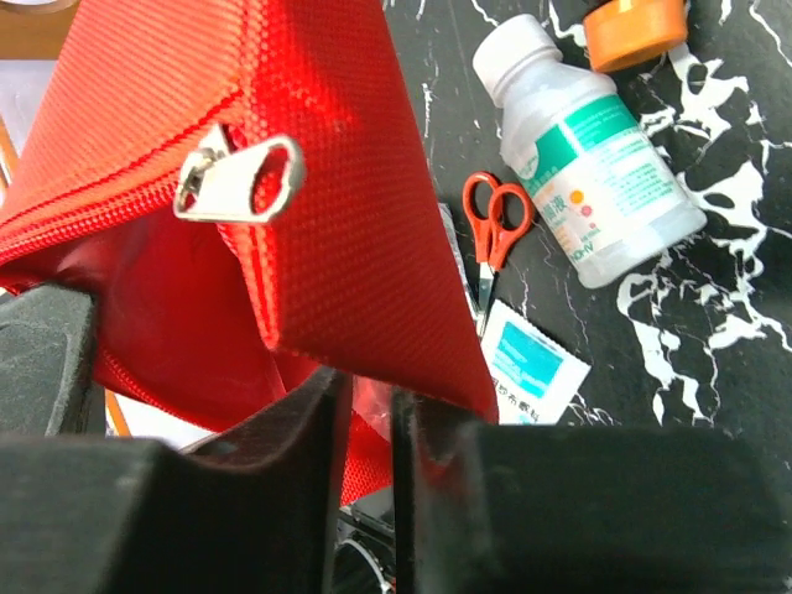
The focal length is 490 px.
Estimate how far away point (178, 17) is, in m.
0.079
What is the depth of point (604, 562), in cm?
2.9
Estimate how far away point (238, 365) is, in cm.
16.0
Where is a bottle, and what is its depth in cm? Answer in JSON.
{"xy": [595, 161], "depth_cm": 16.0}
